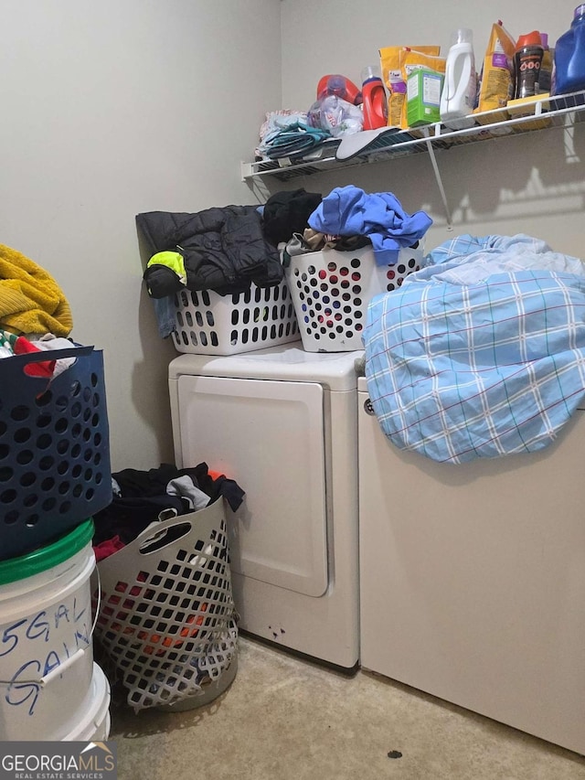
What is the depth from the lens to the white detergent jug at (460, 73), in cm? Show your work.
Opposite edges: (468, 29), (453, 129)
Real span across the view ≈ 27.5 cm
Apparent span = sqrt((468 - 453)^2 + (129 - 29)^2) = 101 px
Focal length ≈ 540 px
Distance = focal length * real span / apparent span = 540 * 27.5 / 101 = 147.0 cm
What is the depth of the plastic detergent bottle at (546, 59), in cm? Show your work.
Opposite edges: (547, 34), (545, 93)
Real span across the view ≈ 15.7 cm
Apparent span = sqrt((547 - 545)^2 + (93 - 34)^2) = 59 px
Distance = focal length * real span / apparent span = 540 * 15.7 / 59 = 143.7 cm
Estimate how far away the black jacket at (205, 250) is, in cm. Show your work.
Opposite edges: (144, 263), (278, 252)
Real span across the view ≈ 35.4 cm
Apparent span = sqrt((278 - 144)^2 + (263 - 252)^2) = 134 px
Distance = focal length * real span / apparent span = 540 * 35.4 / 134 = 142.7 cm
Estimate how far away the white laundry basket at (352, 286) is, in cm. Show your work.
Opposite edges: (287, 267), (419, 266)
Real span across the view ≈ 34.4 cm
Apparent span = sqrt((419 - 287)^2 + (267 - 266)^2) = 132 px
Distance = focal length * real span / apparent span = 540 * 34.4 / 132 = 140.7 cm
